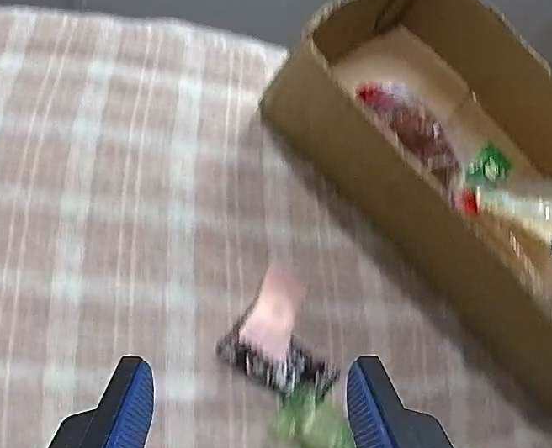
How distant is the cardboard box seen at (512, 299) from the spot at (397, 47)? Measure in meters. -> 0.198 m
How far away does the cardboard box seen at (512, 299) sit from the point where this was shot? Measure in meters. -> 0.224 m
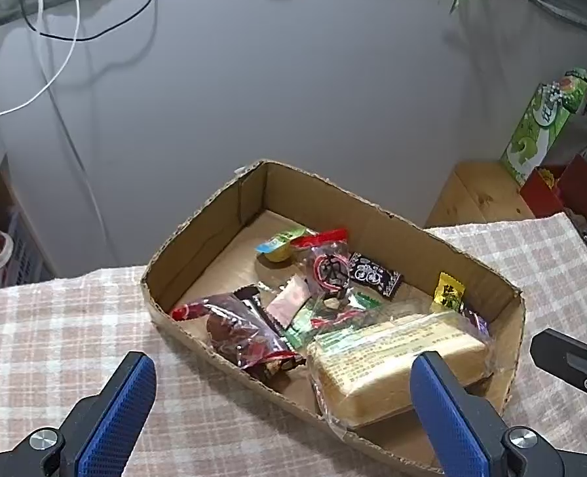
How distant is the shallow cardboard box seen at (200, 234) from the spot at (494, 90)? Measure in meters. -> 0.740 m
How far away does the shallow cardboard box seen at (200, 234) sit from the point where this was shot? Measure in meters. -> 0.313 m
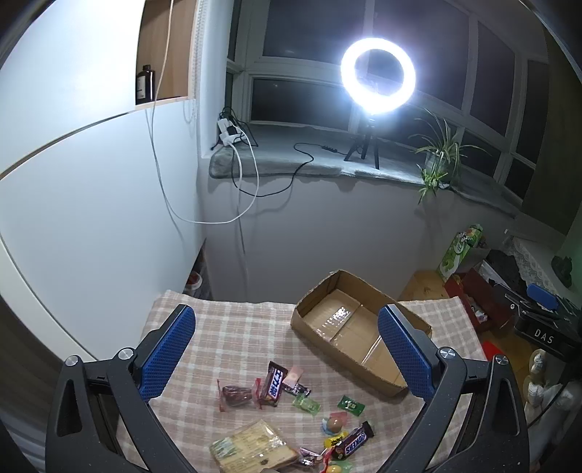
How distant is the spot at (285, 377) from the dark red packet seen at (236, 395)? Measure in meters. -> 0.090 m
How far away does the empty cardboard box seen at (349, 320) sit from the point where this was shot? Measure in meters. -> 0.449 m
